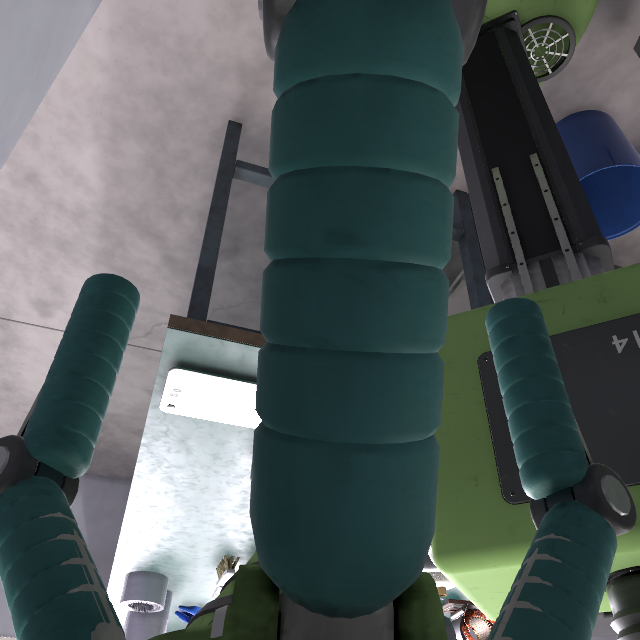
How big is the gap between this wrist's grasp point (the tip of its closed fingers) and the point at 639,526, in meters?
0.355

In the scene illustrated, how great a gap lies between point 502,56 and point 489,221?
0.418 m

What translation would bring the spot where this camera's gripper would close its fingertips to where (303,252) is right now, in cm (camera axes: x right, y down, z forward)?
(-0.2, 1.9, -8.9)

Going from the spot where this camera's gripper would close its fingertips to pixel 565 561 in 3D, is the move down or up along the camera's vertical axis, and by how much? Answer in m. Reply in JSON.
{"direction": "down", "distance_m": 0.066}

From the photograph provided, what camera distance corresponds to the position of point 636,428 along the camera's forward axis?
41.2 cm

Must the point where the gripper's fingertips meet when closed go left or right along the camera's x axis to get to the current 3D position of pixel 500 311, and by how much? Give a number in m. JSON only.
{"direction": "right", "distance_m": 0.043}

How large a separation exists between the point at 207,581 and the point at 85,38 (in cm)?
182.1

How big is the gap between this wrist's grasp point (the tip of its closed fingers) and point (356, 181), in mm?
92

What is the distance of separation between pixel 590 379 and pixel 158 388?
3.111 feet

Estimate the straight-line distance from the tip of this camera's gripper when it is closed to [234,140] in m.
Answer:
1.504

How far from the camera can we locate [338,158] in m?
0.039

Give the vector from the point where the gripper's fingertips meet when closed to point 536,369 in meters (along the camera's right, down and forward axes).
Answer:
(0.047, 0.035, 0.004)

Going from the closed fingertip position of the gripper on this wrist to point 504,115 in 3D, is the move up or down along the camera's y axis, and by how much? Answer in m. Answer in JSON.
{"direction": "up", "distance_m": 0.311}

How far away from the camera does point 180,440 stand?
139.3 cm

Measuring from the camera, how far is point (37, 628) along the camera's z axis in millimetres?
87

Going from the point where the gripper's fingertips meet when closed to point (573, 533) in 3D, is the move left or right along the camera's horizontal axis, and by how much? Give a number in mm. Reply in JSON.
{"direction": "right", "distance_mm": 45}

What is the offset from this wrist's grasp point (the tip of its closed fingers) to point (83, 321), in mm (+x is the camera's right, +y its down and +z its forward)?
(-53, 24, 4)

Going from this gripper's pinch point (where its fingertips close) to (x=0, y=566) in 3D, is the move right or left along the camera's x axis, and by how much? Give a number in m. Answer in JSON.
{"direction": "left", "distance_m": 0.054}

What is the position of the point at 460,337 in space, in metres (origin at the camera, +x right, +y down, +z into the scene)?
(0.124, 0.015, 0.526)

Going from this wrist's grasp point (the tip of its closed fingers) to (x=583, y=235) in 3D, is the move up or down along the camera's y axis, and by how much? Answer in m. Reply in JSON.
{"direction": "up", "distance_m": 0.084}
